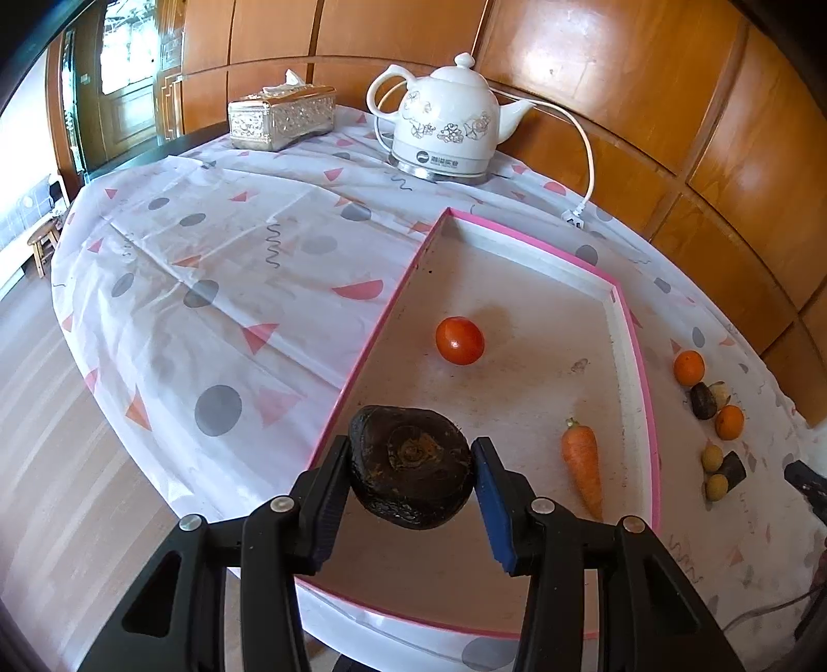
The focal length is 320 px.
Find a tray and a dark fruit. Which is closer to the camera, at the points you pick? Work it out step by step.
Tray: pixel (561, 355), depth ≈ 22.3 cm
Dark fruit: pixel (412, 468), depth ≈ 9.8 cm
Depths: 9.8 < 22.3
Answer: dark fruit
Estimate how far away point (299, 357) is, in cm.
18.4
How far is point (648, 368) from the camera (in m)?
0.248
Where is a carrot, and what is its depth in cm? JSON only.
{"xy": [578, 444], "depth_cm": 16.0}
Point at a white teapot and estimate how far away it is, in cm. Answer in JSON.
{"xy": [449, 120], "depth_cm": 31.6}
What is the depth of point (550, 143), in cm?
39.4
